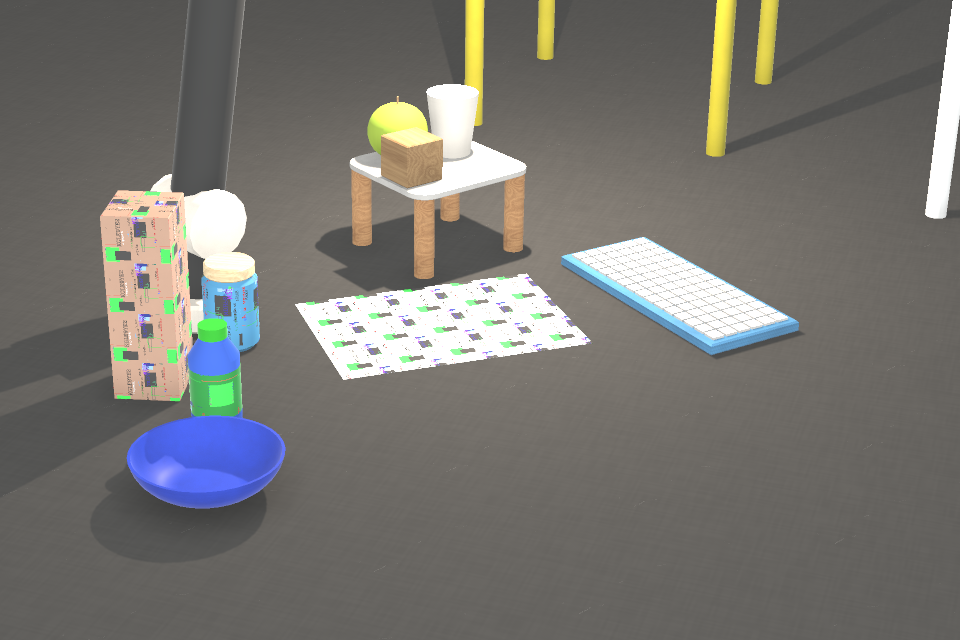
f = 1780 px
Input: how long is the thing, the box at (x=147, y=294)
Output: About 0.22 metres
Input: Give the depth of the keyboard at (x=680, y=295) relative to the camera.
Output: About 2.13 metres
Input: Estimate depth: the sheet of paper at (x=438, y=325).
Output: About 2.08 metres
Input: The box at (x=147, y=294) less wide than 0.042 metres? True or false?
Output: False
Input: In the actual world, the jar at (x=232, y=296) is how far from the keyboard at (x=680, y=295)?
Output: About 0.54 metres
